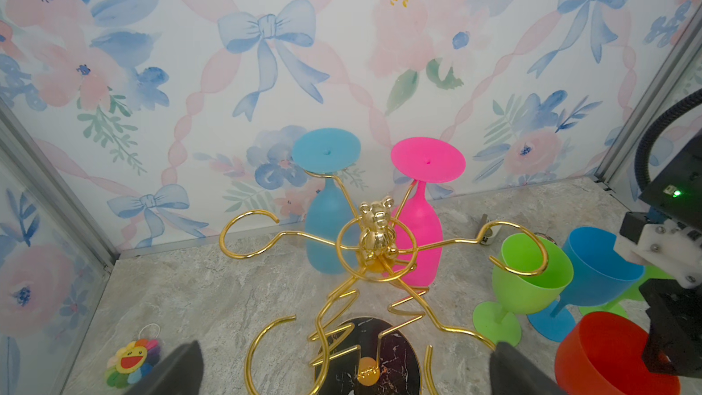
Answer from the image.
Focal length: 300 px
Q: Should the gripper head left in the camera's view if it wants to get sideways closer to the green cup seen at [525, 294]?
A: no
Q: Suppose the gripper grabbed at its current spot and missed the green cup; from the camera's view, was the green cup to the right or left of the miss?
A: right
